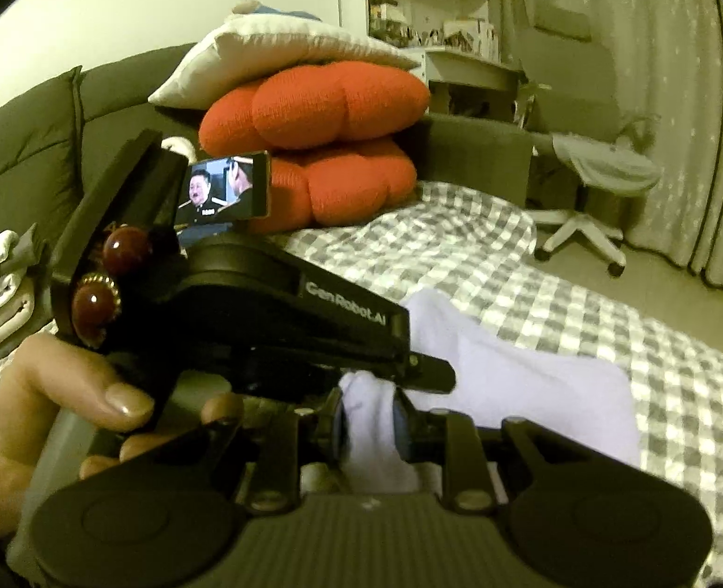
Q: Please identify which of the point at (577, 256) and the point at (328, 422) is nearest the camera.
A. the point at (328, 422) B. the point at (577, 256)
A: A. the point at (328, 422)
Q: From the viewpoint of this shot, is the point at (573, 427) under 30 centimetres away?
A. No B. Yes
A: B. Yes
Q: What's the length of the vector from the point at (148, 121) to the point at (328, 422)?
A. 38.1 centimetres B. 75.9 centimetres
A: B. 75.9 centimetres
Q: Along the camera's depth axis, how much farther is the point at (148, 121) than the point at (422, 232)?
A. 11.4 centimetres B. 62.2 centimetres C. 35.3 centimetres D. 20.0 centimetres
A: A. 11.4 centimetres
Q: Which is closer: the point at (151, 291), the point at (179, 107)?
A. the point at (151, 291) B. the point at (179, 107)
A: A. the point at (151, 291)
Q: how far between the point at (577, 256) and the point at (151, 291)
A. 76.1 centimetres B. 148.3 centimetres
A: B. 148.3 centimetres
